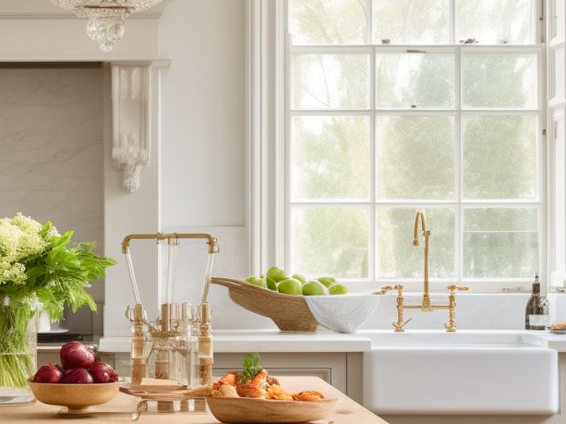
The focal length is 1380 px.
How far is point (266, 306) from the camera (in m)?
4.631
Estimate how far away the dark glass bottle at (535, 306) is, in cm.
482.8
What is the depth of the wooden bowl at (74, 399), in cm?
307.4
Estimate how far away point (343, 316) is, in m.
4.605
